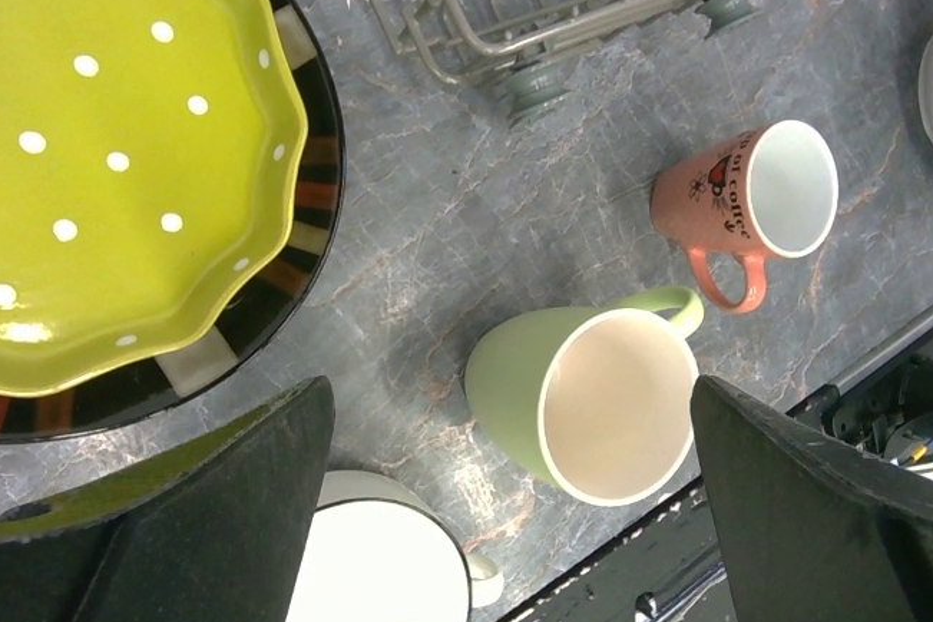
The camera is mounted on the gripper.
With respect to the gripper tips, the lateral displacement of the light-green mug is three centimetres right.
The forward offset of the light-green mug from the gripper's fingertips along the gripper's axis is ten centimetres.
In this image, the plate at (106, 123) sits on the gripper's left.
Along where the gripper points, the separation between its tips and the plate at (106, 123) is twelve centimetres.
